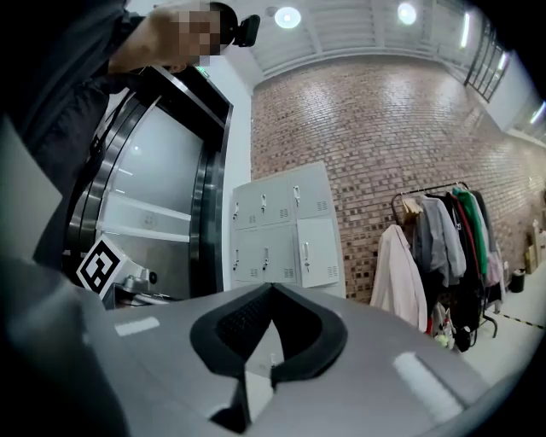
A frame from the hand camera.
> Any idea how far the paler locker door @ <317, 252> is from the spot at pixel <330, 275> in centimetres?
18.3 cm
> does the spot at pixel <330, 275> sit closer to the lens than the spot at pixel <376, 171> does
(yes/no)
yes
> Tell me the distance from the viewpoint to the spot at pixel <344, 232>. Report lengths in centimetres.
116.7 cm
> Next, the distance between the spot at pixel <376, 171> and the spot at pixel <197, 154>. Report lengths in centimetres.
195.8 cm
> Is the paler locker door @ <317, 252> nearer than 57 cm to the camera or not? (yes/no)
no
> Report the depth value at the spot at pixel <230, 138>. Report lengths in centimetres.
148.7 cm
